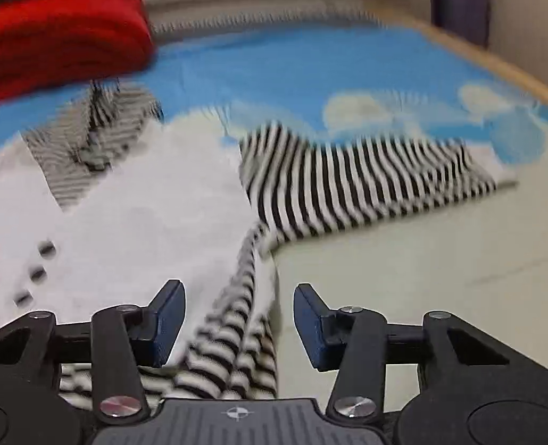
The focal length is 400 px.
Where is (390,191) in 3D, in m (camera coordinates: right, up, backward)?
(0.145, 0.037, -0.483)

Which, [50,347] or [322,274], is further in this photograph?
[322,274]

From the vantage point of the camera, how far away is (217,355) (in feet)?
0.956

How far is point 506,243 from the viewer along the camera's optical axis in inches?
16.50

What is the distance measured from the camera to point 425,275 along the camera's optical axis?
39.5 centimetres

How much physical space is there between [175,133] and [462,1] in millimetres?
1144

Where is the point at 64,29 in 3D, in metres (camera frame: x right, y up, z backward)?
(-0.495, 0.458, -0.775)

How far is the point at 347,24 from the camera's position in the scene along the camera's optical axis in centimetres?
120.6

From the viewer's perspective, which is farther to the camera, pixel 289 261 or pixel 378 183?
pixel 378 183

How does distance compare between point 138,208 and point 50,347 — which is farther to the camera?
point 138,208

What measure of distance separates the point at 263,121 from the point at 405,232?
34.0cm

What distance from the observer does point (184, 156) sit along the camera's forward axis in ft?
1.884

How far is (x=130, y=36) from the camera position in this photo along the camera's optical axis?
2.851 ft

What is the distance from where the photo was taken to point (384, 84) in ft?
2.579

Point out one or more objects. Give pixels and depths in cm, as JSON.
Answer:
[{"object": "bed", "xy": [482, 267], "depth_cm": 39.6}, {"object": "red folded blanket", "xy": [51, 43], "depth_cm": 79.0}]

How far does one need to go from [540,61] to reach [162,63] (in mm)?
1165

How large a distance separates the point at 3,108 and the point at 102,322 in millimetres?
1066

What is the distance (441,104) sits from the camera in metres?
0.709
